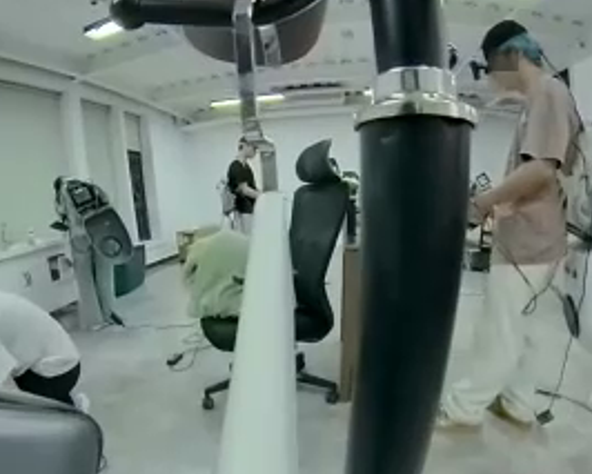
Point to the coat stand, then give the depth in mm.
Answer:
(399, 279), 148 mm

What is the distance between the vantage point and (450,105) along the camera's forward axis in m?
0.137

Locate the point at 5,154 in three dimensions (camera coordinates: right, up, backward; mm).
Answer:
(-2813, 1015, -2741)

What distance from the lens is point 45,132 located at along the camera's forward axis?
10.846ft

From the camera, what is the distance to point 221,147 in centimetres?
569.6

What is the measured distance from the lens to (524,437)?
3.949 feet

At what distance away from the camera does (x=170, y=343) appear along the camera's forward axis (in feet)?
7.421

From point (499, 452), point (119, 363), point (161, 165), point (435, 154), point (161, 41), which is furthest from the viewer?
point (161, 165)

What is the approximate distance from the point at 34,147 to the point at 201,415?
137.52 inches

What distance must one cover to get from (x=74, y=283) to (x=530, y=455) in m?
3.727

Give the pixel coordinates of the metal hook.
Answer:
[248, 45]

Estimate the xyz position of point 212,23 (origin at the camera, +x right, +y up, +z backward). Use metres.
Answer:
(-0.039, 0.111, -0.165)

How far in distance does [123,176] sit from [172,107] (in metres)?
1.673

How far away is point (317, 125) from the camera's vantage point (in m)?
5.564

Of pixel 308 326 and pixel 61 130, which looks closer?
pixel 308 326

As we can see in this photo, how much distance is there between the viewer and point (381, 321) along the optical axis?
0.154 metres

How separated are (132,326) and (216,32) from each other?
291.3cm

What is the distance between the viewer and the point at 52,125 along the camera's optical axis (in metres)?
3.420

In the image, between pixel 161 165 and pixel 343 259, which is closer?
pixel 343 259
